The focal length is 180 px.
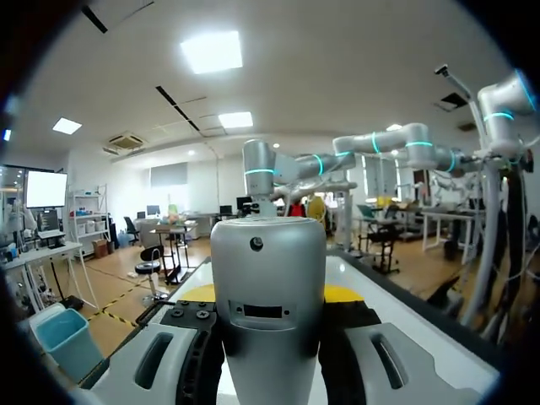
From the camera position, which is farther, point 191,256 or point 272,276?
point 191,256

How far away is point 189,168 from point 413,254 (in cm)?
575.5

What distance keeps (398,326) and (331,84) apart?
9.032 ft

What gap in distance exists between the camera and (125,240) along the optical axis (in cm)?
364.2

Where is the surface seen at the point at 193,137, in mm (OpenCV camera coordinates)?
(-1891, -1683, 3661)

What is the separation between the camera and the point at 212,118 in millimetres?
2927

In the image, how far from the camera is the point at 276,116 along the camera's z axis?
10.251 feet

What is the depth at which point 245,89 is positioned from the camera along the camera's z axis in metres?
2.150

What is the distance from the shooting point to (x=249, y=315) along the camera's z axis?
0.064 m

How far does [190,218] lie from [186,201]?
1.600 ft

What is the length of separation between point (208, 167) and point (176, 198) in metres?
1.294

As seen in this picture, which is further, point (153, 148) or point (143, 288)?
point (153, 148)

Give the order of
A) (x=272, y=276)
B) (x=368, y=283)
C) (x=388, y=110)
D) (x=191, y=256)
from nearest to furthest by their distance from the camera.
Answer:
(x=272, y=276) → (x=368, y=283) → (x=388, y=110) → (x=191, y=256)

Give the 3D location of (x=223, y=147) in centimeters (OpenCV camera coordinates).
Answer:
(-132.5, -159.9, 433.1)

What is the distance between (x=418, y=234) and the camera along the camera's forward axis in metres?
3.325

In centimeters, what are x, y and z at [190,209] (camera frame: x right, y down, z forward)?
(-235.3, 2.8, 463.7)

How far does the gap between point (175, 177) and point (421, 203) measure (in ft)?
23.434

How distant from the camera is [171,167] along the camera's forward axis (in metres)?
4.529

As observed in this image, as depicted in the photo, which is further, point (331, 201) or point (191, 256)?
point (331, 201)

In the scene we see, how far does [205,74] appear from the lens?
163.6 centimetres

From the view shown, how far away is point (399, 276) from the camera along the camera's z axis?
5.899 ft

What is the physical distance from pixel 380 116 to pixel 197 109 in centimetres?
345.2

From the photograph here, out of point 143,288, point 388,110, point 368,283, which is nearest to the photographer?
point 368,283
